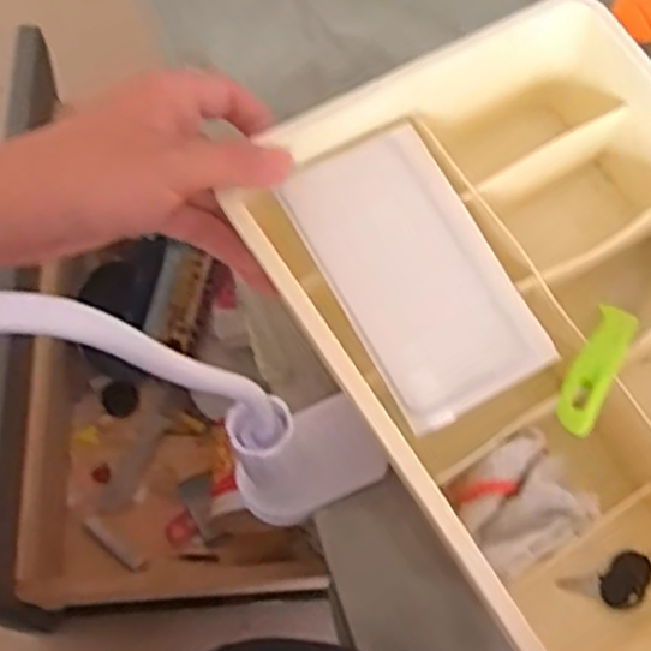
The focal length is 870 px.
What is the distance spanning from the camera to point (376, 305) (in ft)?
1.648

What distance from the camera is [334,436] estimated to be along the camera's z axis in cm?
50.2

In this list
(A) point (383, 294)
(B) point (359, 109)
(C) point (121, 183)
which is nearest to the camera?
(C) point (121, 183)

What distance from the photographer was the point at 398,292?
49.9cm

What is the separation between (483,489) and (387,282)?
0.139 metres

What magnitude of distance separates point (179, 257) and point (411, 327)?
0.933 feet

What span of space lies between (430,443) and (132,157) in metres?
0.182

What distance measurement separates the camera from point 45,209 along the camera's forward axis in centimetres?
37.5

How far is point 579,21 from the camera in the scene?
45.9cm

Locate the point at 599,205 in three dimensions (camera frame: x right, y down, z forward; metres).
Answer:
(0.168, -0.073, 0.518)

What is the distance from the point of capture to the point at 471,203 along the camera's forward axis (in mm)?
455

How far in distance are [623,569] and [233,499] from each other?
0.290m

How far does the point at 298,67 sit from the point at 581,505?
36.2 cm

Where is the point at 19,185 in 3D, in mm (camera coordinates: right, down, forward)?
(-122, -57, 376)

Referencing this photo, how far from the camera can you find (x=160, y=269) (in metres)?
0.730

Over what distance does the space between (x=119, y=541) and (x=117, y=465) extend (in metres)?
0.057

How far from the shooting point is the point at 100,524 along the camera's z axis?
67.5cm

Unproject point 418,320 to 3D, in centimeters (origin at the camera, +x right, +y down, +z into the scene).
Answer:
(5.4, -0.3, 49.8)

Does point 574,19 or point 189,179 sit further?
point 574,19

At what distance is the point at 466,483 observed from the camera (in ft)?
1.374

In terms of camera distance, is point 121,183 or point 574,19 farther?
point 574,19

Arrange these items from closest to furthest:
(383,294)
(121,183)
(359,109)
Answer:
1. (121,183)
2. (359,109)
3. (383,294)
